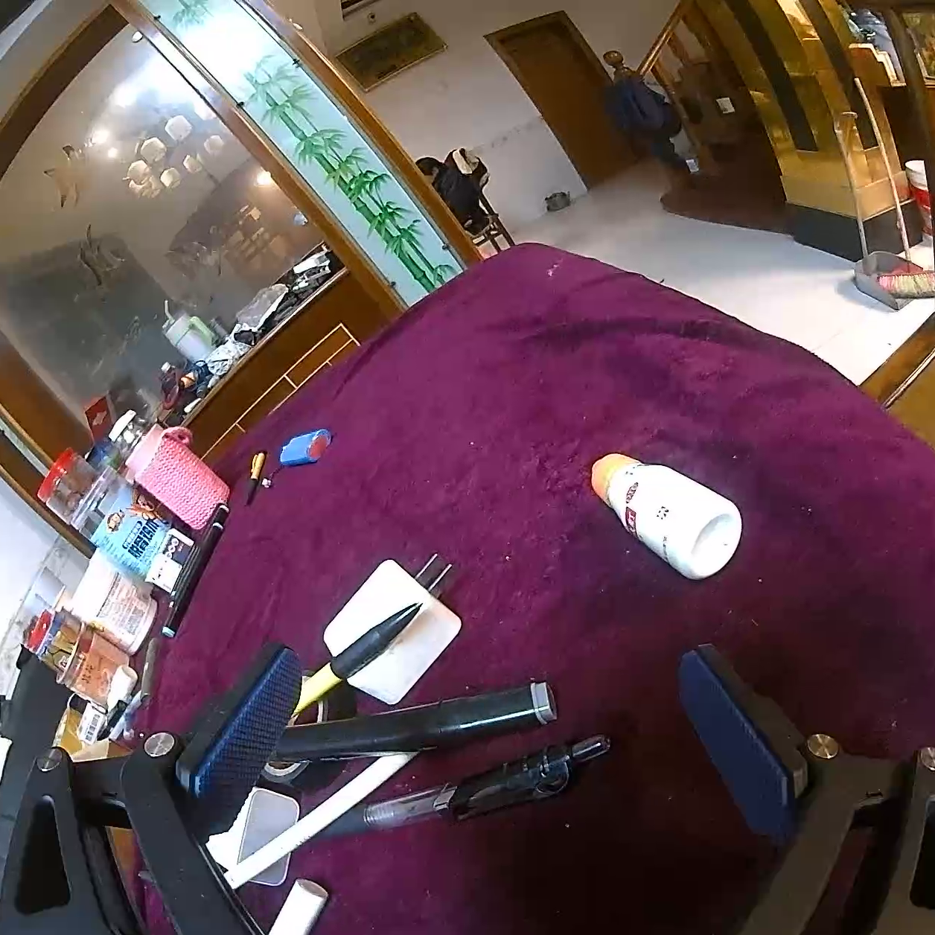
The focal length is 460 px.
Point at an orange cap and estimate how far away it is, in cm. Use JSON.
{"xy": [609, 474], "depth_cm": 17.0}
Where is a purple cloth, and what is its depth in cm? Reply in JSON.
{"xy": [868, 595], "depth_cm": 9.8}
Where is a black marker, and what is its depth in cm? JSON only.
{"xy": [420, 726], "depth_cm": 14.1}
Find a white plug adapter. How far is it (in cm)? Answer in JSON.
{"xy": [371, 606], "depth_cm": 19.0}
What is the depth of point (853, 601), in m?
0.101
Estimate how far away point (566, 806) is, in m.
0.116
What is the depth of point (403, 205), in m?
1.056
